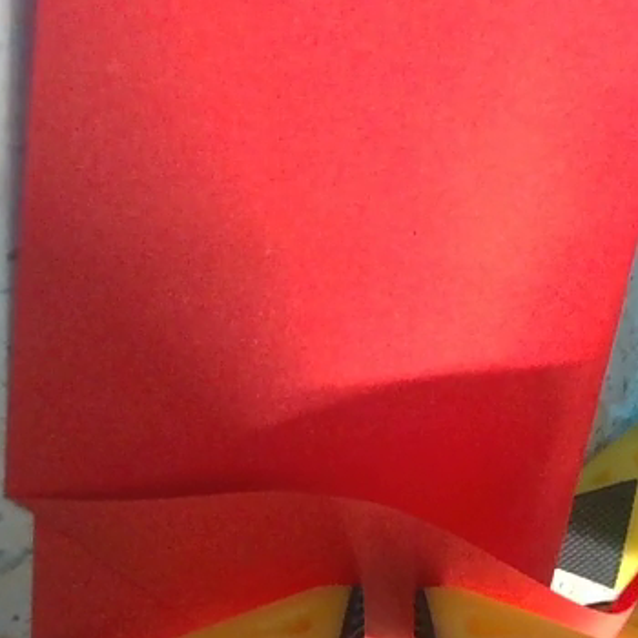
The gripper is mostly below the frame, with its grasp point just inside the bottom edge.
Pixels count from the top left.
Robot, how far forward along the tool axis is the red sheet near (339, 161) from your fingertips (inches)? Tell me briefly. Roughly 0.6 inches ahead of the tips.
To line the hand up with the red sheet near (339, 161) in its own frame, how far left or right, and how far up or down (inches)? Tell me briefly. You'd move 0.2 inches left and 2.2 inches up.
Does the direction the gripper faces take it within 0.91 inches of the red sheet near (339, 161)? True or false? false
